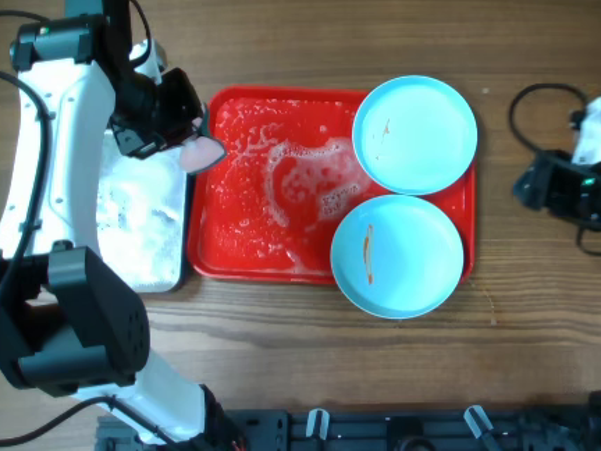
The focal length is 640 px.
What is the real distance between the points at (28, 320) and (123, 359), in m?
0.077
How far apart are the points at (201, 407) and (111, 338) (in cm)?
25.4
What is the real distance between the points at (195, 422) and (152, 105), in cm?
33.3
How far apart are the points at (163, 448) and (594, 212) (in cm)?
51.6
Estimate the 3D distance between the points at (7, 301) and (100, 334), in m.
0.079
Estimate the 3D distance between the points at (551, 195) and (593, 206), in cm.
4.6
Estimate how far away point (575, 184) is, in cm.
67.6
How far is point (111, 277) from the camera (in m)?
0.461
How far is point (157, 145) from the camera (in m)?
0.716
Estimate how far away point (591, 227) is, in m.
0.711
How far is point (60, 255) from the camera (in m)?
0.428
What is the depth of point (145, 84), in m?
0.655
